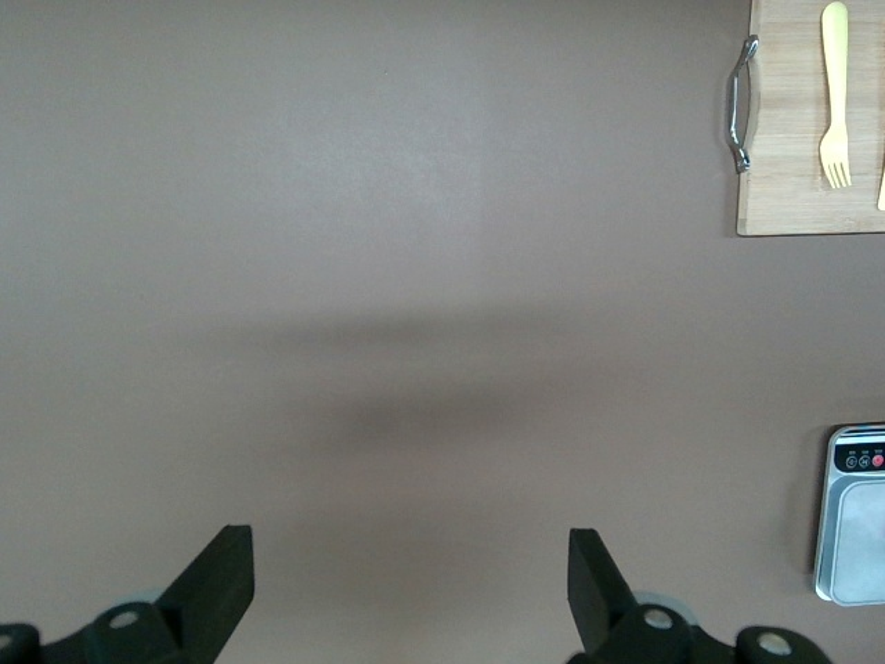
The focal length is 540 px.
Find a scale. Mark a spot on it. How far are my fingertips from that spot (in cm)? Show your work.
Where the fingertips would meet: pixel (413, 540), depth ≈ 16.4 cm
Scale: pixel (849, 563), depth ≈ 56.3 cm
Ahead = object depth - fingertip depth = 56.3 - 16.4 = 39.9 cm
Right of the fingertips ≈ 43.7 cm
Down from the fingertips ≈ 17.7 cm
Distance = sqrt(ahead^2 + right^2 + down^2) = sqrt(39.9^2 + 43.7^2 + 17.7^2) = 61.8 cm
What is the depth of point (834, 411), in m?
0.56
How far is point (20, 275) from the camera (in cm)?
47.9
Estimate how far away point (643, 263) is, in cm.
51.7
